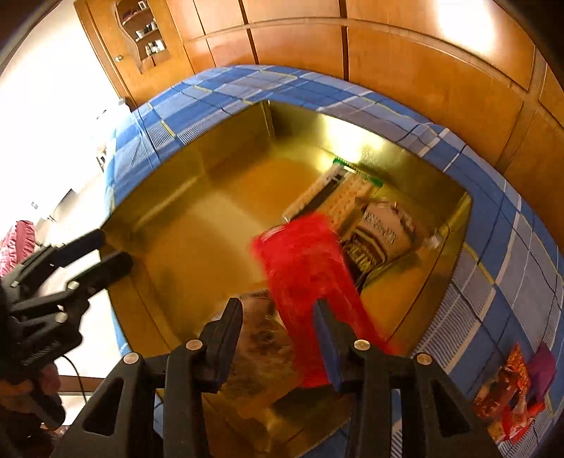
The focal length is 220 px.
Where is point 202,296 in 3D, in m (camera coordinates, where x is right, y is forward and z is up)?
(-0.068, 0.187, -0.046)

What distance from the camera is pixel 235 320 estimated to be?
9.7 centimetres

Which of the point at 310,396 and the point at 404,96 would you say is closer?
the point at 310,396

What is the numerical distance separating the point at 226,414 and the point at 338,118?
0.301 m

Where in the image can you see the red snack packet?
(307, 278)

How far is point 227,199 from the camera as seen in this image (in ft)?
0.774

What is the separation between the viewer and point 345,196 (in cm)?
18.5

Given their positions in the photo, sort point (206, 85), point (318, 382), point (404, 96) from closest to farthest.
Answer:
point (318, 382) < point (404, 96) < point (206, 85)

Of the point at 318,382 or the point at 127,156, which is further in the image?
the point at 127,156

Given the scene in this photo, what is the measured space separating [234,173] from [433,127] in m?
0.327

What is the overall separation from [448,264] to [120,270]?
0.232 meters

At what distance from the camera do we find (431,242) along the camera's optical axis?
0.167 m

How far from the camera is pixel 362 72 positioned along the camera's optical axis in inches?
13.03

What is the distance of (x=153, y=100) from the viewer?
58.6cm

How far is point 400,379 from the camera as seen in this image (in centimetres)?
6.0

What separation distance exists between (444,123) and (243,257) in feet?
1.389

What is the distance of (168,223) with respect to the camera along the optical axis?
0.234 meters

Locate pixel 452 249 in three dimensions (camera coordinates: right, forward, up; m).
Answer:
(0.136, 0.128, -0.003)
